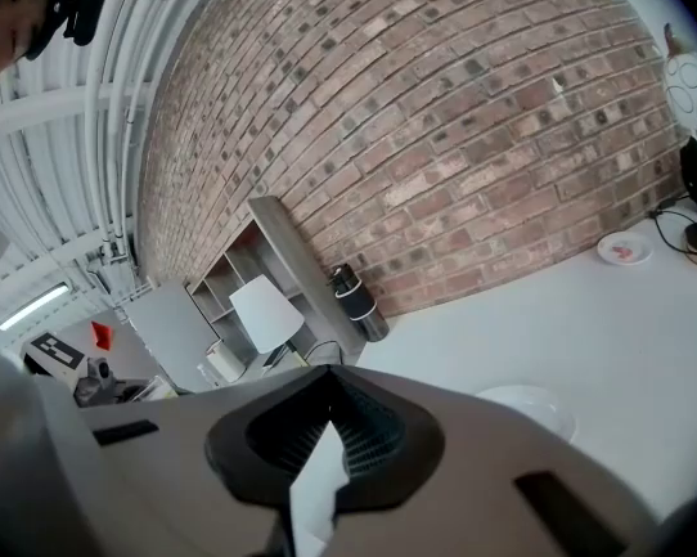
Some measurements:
How much distance separates the camera from the surface at column 462, row 189? Use a full sentence.
By my estimate, the surface at column 462, row 189 is 41.4cm from the camera.
In this photo, does the surface at column 327, row 346 lie less than 40cm from the point the shot was taken from?
no
How much distance lies between the surface at column 403, row 317 and the surface at column 331, row 138, point to point? Use a full sentence.
In the real scene, the surface at column 403, row 317 and the surface at column 331, row 138 are separated by 58.2cm, point to point.
Is the surface at column 331, row 138 nearer than 100cm to the camera or not?
yes
How far from the camera would you say the surface at column 485, row 188 is? Use a full sentence.
The camera's distance to the surface at column 485, row 188 comes out to 39.1cm.
